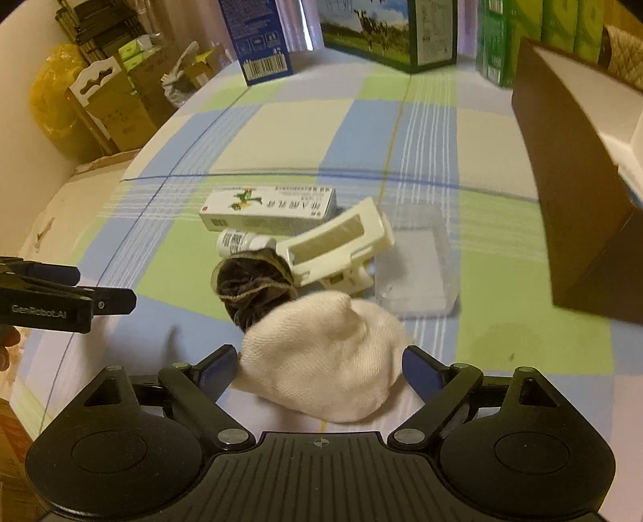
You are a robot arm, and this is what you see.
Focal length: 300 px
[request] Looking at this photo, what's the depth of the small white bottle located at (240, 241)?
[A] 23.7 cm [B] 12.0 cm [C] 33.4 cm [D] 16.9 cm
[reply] A
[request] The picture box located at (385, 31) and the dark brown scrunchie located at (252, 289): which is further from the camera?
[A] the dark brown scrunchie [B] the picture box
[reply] B
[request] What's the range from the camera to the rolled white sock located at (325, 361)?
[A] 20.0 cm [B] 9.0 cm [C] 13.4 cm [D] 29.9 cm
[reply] C
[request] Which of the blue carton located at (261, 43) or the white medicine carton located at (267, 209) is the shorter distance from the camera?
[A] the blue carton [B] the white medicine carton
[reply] B
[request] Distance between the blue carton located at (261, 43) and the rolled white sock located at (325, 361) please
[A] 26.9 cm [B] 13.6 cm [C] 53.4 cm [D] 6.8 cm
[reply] C
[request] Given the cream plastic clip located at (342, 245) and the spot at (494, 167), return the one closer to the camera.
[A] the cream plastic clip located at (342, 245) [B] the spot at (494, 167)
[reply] A
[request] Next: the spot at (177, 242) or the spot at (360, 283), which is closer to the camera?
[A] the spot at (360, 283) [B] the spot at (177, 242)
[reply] A
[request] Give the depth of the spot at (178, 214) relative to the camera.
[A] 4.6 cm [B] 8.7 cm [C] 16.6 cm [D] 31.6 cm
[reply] D
